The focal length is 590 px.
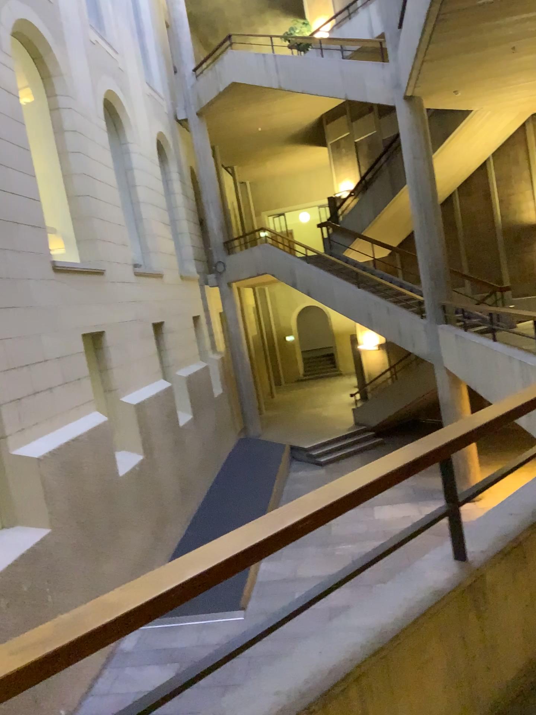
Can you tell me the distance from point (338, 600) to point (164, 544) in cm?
71

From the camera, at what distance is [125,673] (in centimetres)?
129

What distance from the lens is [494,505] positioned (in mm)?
2389

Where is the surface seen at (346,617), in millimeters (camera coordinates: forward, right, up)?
(1810, 242, -815)

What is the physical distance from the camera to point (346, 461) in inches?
74.6

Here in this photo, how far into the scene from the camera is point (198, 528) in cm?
150

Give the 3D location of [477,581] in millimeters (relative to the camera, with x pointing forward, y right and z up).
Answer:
(1993, 707, -776)

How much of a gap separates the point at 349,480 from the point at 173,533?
525 millimetres

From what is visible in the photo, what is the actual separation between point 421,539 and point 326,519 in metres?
0.60

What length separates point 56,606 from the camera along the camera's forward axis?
122cm

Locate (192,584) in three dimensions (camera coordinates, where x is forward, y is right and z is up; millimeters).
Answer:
(1301, -162, -513)

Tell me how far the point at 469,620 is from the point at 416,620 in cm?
28

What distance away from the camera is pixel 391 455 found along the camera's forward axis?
1839 mm

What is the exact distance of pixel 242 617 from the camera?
147 centimetres

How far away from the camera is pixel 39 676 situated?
1.08 meters

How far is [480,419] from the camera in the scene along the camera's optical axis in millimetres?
2115
